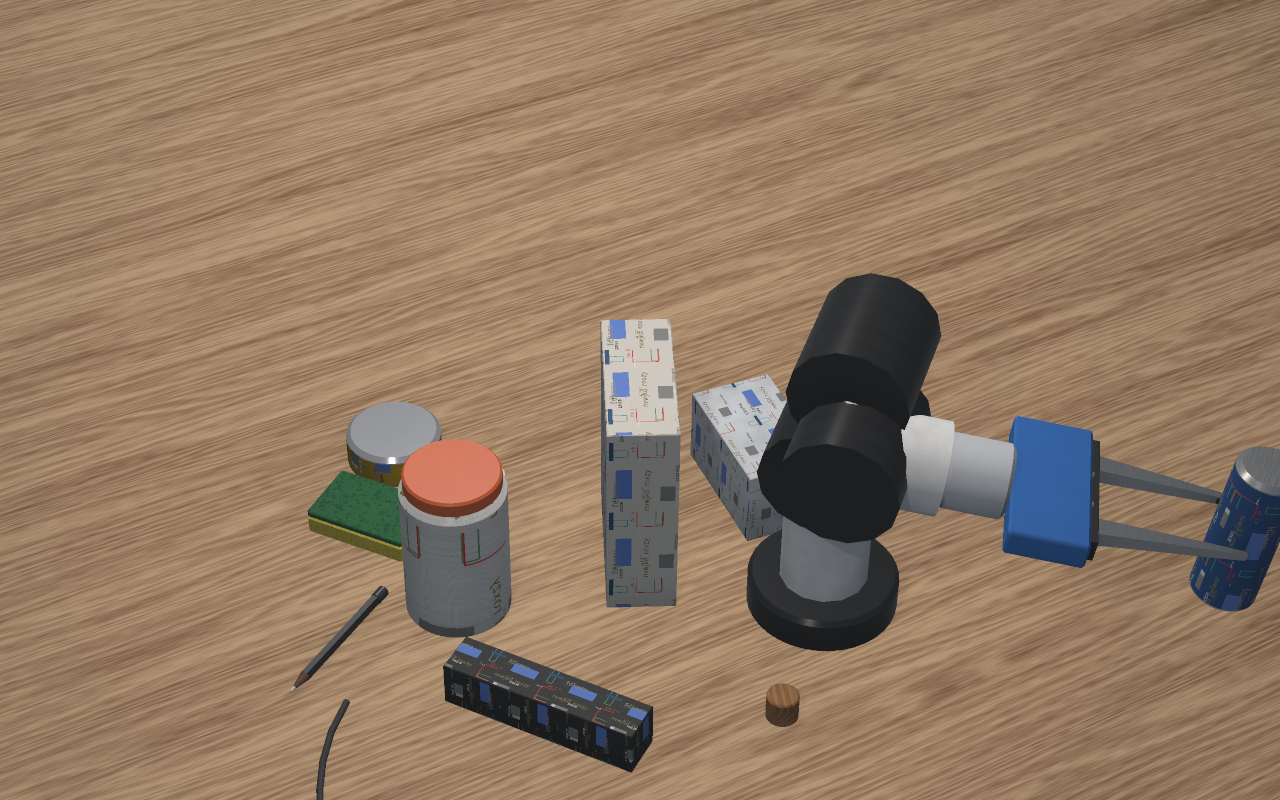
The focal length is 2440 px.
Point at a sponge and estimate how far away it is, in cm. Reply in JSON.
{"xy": [359, 515], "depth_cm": 210.9}
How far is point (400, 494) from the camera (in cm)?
196.8
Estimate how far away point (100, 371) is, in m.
2.29
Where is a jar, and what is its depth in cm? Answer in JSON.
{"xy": [455, 538], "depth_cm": 195.1}
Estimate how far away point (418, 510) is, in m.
1.95
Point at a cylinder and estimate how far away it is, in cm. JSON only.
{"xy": [782, 705], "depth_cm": 194.2}
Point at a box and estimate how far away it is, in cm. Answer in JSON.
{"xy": [639, 462], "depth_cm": 195.5}
